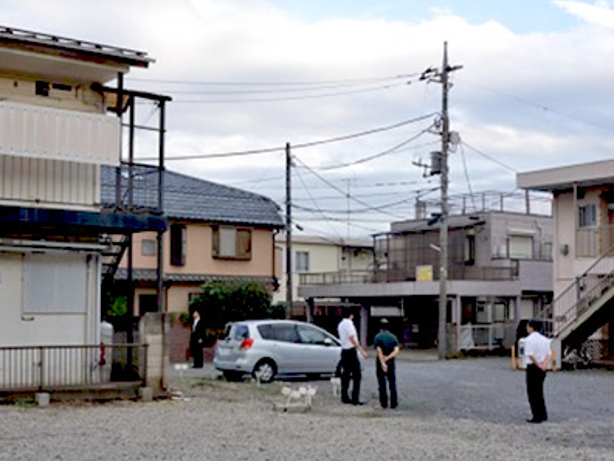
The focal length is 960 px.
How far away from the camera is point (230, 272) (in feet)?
131

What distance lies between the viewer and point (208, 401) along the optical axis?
60.4 ft

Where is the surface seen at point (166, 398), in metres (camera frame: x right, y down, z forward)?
(-2.71, 3.24, 18.57)

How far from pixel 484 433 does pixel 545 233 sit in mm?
30449

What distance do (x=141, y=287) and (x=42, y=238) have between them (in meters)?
18.3

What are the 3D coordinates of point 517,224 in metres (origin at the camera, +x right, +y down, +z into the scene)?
(9.18, -0.27, 41.52)

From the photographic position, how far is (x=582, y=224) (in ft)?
98.6

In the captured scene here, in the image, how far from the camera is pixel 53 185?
64.1 feet

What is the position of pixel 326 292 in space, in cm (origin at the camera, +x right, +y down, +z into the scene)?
(86, 273, 4203)

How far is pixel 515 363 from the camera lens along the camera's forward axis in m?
28.9

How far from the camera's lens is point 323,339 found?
912 inches

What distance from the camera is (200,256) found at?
129ft

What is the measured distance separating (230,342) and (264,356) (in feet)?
3.16

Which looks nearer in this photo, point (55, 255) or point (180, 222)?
point (55, 255)

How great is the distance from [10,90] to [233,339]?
7381 millimetres

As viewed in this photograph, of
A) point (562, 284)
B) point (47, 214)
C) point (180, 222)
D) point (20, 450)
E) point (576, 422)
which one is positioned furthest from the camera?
point (180, 222)

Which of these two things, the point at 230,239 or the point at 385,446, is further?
the point at 230,239

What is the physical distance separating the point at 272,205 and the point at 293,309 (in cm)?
842

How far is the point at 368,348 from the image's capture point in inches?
1665

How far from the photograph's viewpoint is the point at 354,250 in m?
54.0

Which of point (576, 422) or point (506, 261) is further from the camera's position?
point (506, 261)

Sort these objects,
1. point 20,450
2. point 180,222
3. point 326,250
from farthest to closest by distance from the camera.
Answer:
point 326,250 > point 180,222 > point 20,450

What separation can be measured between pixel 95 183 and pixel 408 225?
26.3 metres
